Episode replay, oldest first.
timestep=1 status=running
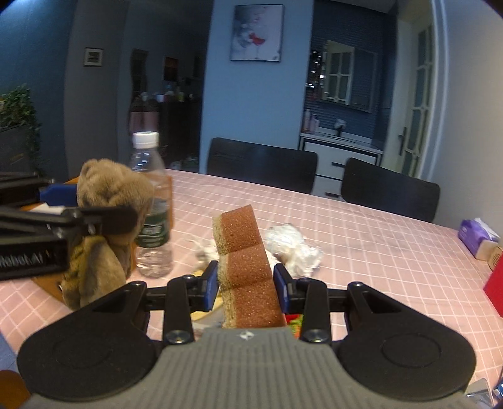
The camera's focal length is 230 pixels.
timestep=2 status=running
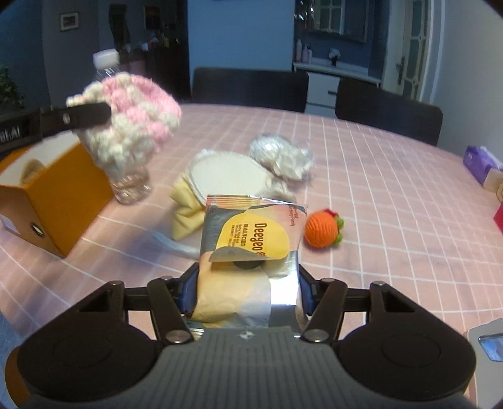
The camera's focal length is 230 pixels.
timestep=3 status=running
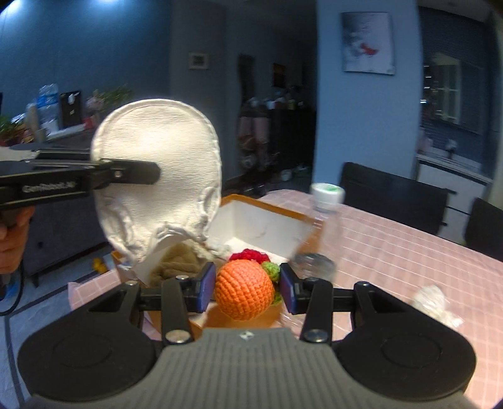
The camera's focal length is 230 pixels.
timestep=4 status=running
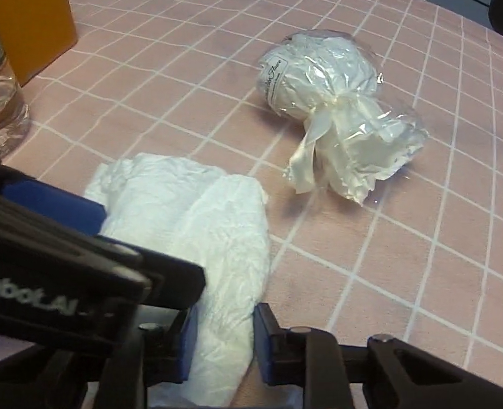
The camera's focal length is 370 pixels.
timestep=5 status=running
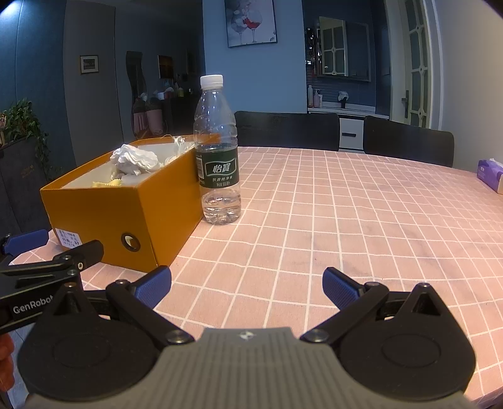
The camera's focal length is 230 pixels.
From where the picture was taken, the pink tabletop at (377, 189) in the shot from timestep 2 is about 0.37m away.
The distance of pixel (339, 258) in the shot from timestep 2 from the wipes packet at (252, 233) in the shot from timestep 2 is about 0.17m.
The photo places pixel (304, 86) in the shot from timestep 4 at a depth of 0.20m.
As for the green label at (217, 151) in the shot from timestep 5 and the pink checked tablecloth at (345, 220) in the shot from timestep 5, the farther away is the pink checked tablecloth.
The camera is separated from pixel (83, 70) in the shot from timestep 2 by 1.66m.
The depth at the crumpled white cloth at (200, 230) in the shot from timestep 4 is 0.15m.
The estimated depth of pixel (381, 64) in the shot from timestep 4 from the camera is 0.31m.
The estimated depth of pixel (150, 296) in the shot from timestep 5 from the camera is 0.10m.
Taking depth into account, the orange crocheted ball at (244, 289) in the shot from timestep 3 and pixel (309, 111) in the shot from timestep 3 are 3.75m apart.
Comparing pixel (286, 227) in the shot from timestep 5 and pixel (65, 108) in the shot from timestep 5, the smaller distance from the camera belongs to pixel (286, 227) in the shot from timestep 5.
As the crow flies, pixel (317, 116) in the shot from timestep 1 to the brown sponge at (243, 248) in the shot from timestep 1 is 2.47m.
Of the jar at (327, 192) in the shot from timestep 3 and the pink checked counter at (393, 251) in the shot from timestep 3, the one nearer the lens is the jar.
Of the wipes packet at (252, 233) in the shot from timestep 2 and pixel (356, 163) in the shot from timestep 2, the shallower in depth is the wipes packet at (252, 233) in the shot from timestep 2.
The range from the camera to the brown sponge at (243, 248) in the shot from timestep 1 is 0.14m.
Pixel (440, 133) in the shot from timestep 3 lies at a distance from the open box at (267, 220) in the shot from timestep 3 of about 2.29m.
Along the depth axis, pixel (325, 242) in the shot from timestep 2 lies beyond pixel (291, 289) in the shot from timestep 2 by 0.15m.
